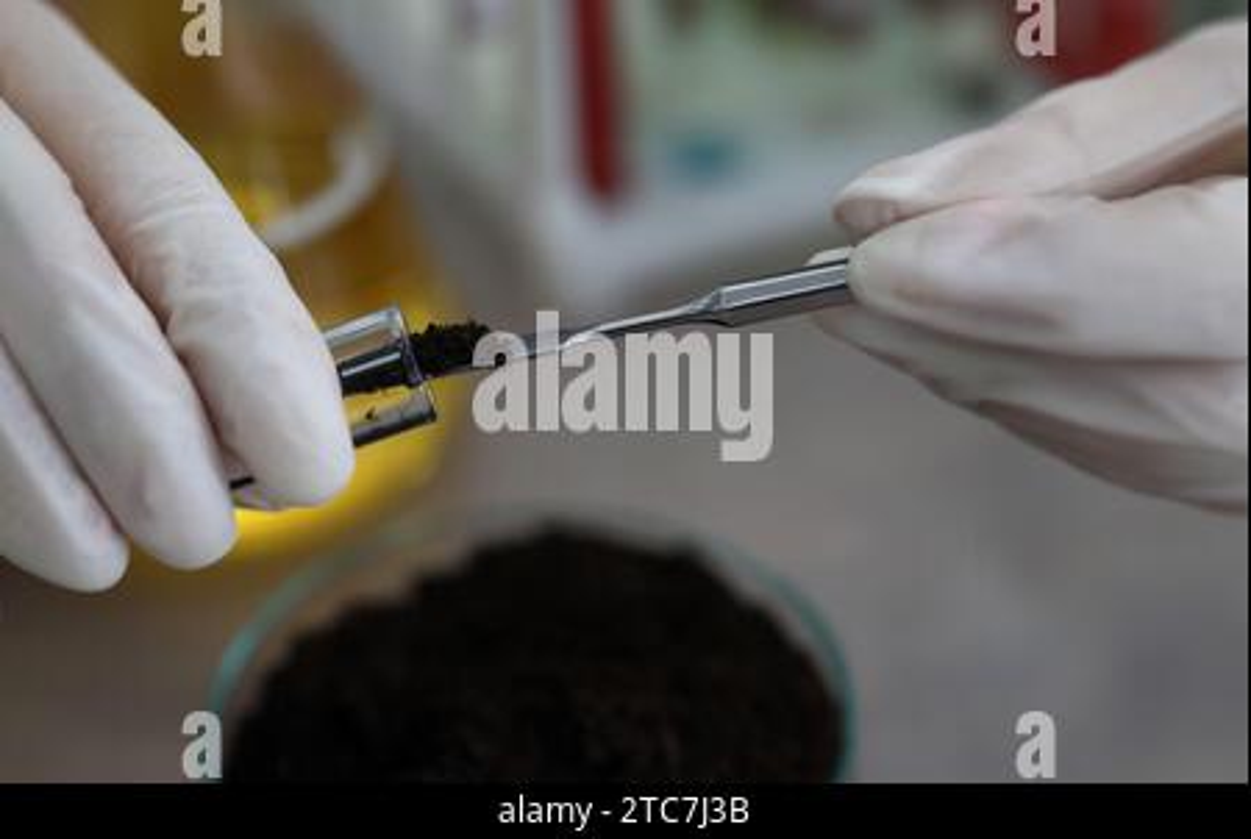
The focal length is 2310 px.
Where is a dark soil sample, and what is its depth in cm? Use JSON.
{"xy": [549, 682], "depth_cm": 33.7}
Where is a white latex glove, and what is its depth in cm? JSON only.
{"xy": [1080, 273], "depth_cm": 28.7}
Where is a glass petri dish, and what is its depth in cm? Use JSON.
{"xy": [454, 548], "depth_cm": 37.5}
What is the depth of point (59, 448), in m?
0.279
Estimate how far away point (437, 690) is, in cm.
33.8
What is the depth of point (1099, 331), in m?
0.289
